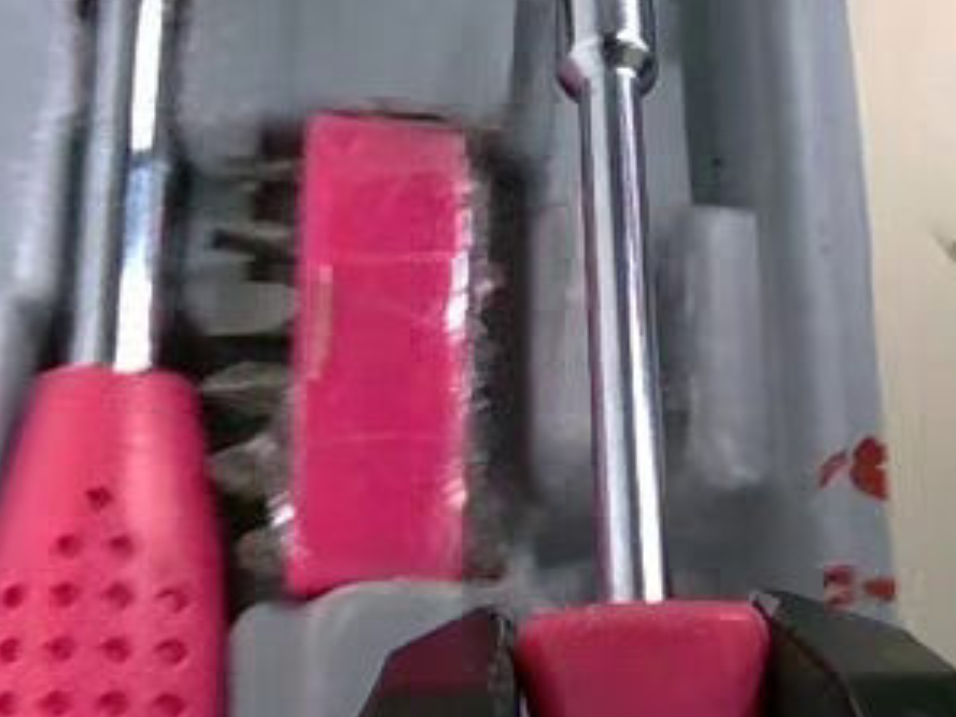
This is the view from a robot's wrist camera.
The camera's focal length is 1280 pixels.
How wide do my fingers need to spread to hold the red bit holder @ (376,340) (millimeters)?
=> 17
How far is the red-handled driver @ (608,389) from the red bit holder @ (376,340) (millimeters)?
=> 24
